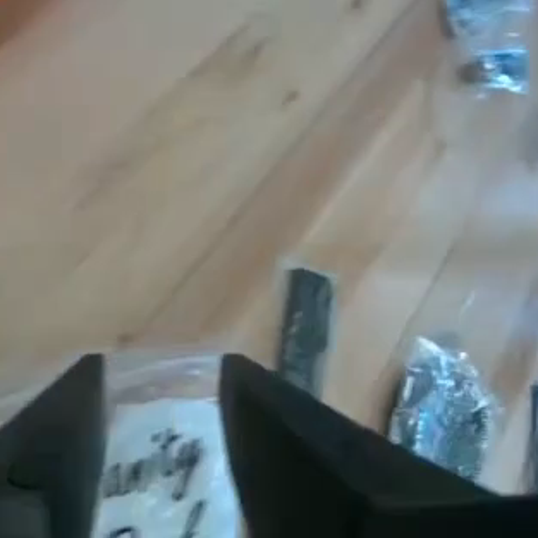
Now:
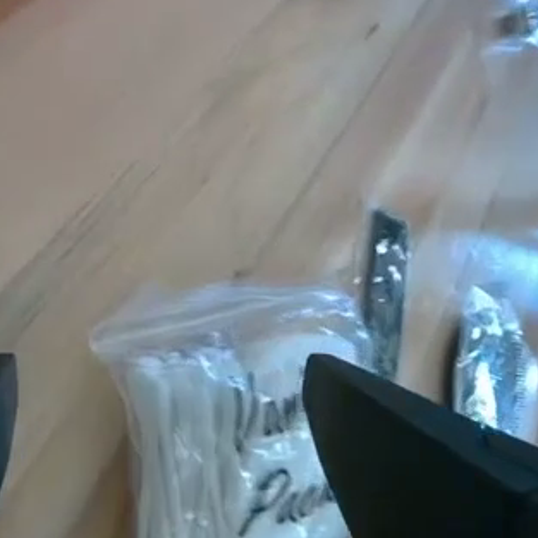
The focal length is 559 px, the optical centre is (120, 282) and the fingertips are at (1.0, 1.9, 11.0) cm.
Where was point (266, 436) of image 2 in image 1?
[108, 498]
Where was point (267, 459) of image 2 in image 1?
[111, 519]
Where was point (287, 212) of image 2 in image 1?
[184, 278]
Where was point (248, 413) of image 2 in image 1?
[97, 475]
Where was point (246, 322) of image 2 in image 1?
[107, 390]
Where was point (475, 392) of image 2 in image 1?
[416, 443]
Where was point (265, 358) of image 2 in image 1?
[119, 424]
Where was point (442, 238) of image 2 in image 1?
[385, 287]
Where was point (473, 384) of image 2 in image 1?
[414, 434]
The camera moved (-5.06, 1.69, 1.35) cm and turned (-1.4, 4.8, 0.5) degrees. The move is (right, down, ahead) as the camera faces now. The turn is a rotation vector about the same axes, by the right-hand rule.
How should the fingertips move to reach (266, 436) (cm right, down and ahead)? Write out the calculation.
Same point in image 1: (108, 498)
Lens distortion: small
With the camera's turn undone = (108, 498) rotated by (1.4, -4.8, -0.5) degrees = (63, 484)
Disparity in x = 63 − 266 = -203 px
Pixels from centre = 63 − 120 = -57 px
Depth = (focal length × move right − pixels from centre × move ahead) / disparity = (559 × (-5.06) − (-57) × 1.35) / (-203) = (-2828.54 − (-76.95)) / (-203) = -2751.59 / (-203) = 13.6 cm
Right of the camera = (x − centre x) × depth / focal length = (266 − 120) × 13.6 / 559 = 3.6 cm
Down from the camera = (y − centre y) × depth / focal length = (436 − 282) × 13.6 / 559 = 3.7 cm
From the fingertips = (right, down, depth) − fingertips = (3.6, 3.7, 13.6) − (1.0, 1.9, 11.0) = (2.6, 1.8, 2.6) cm
Between the fingers? no
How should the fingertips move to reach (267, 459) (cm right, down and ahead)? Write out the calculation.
Same point in image 1: (111, 519)
Lens distortion: small
With the camera's turn undone = (111, 519) rotated by (1.4, -4.8, -0.5) degrees = (66, 504)
Disparity in x = 66 − 267 = -201 px
Pixels from centre = 66 − 120 = -54 px
Depth = (focal length × move right − pixels from centre × move ahead) / disparity = (559 × (-5.06) − (-54) × 1.35) / (-201) = (-2828.54 − (-72.9)) / (-201) = -2755.64 / (-201) = 13.7 cm
Right of the camera = (x − centre x) × depth / focal length = (267 − 120) × 13.7 / 559 = 3.6 cm
Down from the camera = (y − centre y) × depth / focal length = (459 − 282) × 13.7 / 559 = 4.3 cm
From the fingertips = (right, down, depth) − fingertips = (3.6, 4.3, 13.7) − (1.0, 1.9, 11.0) = (2.6, 2.4, 2.7) cm
Between the fingers? no
